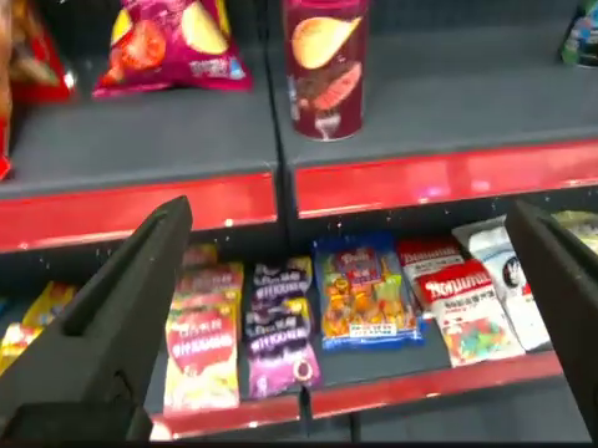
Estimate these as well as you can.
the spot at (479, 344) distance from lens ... 61.6 cm
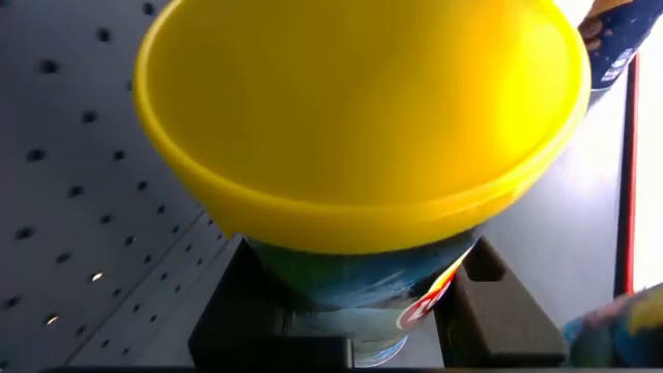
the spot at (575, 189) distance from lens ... 29.8 cm
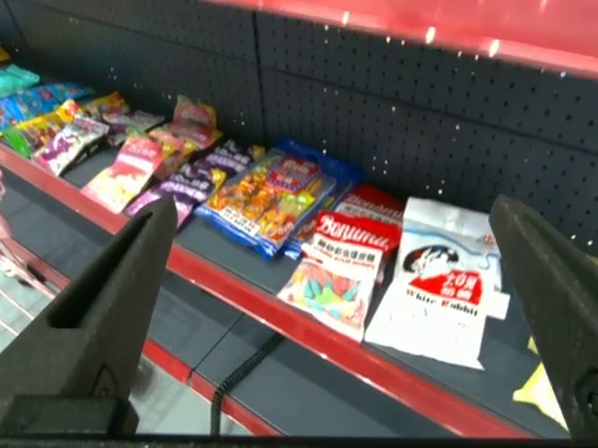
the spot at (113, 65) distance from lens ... 94.3 cm
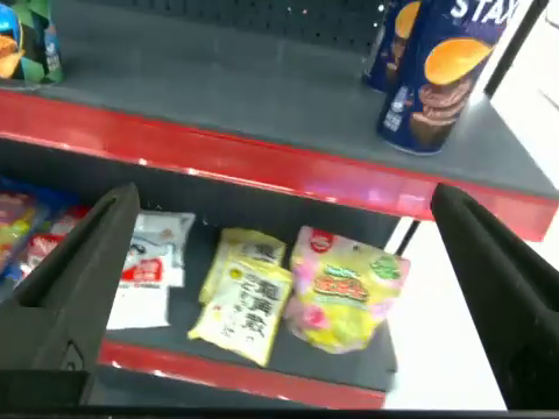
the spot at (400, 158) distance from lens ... 33.8 cm
